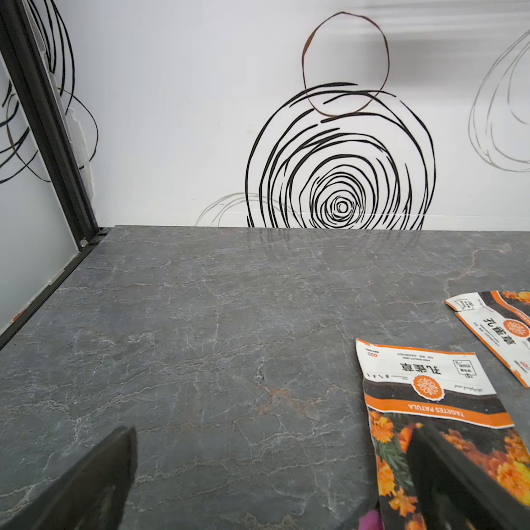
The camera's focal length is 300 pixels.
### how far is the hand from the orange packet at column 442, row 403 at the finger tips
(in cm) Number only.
20.5

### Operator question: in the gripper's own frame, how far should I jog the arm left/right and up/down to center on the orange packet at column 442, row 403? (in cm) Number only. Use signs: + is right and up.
(13.8, -11.0)

